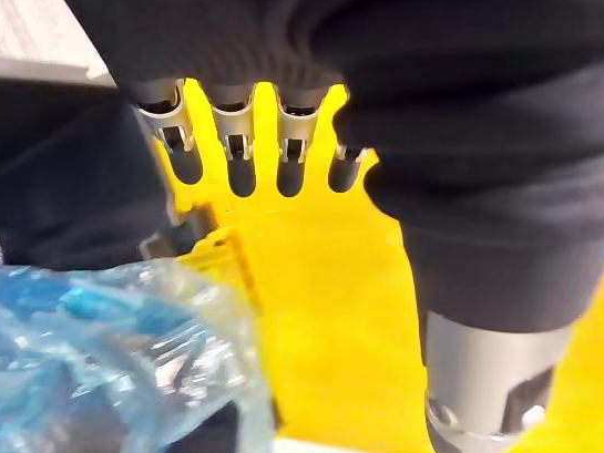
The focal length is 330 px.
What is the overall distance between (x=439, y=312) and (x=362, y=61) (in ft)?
0.19

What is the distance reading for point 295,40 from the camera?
0.06 meters

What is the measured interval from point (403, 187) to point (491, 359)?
46 mm

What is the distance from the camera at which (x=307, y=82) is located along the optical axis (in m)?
0.07

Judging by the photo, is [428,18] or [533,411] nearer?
[428,18]

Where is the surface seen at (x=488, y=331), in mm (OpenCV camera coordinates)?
(41, 23, 73)

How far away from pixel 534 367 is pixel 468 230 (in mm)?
42

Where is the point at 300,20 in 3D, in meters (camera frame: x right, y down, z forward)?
(0.000, -0.032, 0.054)

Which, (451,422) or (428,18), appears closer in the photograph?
(428,18)

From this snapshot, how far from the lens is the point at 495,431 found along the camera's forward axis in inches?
3.38

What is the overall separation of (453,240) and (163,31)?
67mm

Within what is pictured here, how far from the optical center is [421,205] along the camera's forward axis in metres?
0.06

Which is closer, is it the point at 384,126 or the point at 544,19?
the point at 544,19

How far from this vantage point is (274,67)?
0.220 ft

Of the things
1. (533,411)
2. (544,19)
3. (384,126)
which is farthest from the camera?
(533,411)

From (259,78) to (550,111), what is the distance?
0.179 feet

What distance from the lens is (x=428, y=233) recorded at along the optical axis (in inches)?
2.58

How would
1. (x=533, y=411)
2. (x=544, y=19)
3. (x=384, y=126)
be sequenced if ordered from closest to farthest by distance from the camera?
1. (x=544, y=19)
2. (x=384, y=126)
3. (x=533, y=411)

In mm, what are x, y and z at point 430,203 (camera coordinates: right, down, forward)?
(24, -4, 61)

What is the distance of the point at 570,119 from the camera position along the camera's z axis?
1.74 inches

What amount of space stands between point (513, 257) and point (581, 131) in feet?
0.08

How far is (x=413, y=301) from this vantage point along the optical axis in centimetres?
24.7

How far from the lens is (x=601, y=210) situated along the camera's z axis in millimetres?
54
